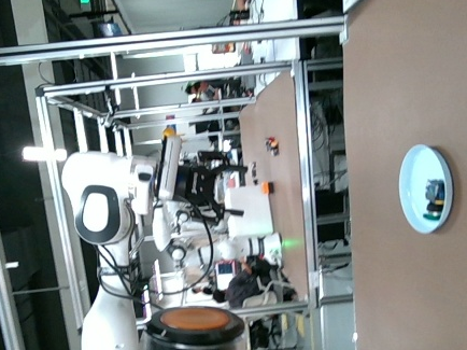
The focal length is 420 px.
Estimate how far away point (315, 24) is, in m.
1.232
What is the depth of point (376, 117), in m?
1.094
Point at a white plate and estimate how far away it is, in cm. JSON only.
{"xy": [424, 165], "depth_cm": 86.6}
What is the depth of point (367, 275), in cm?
128.2
